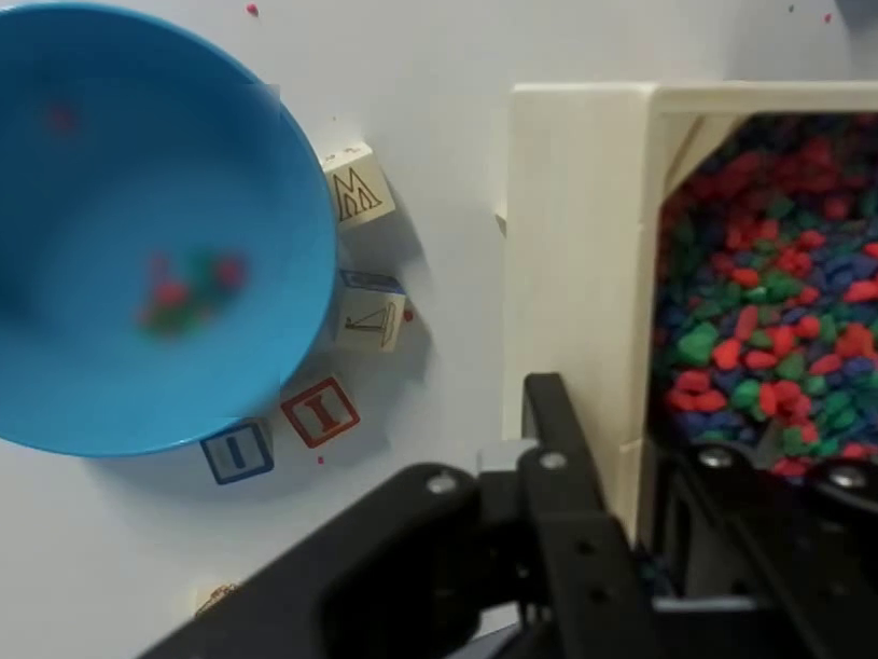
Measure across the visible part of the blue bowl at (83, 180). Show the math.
Actual size ≈ 17.1 cm
Edges: (83, 3), (83, 456)
Apparent size = 456 - 3 = 453 px
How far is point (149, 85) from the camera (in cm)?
33.0
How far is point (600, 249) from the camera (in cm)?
14.5
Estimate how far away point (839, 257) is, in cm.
17.9
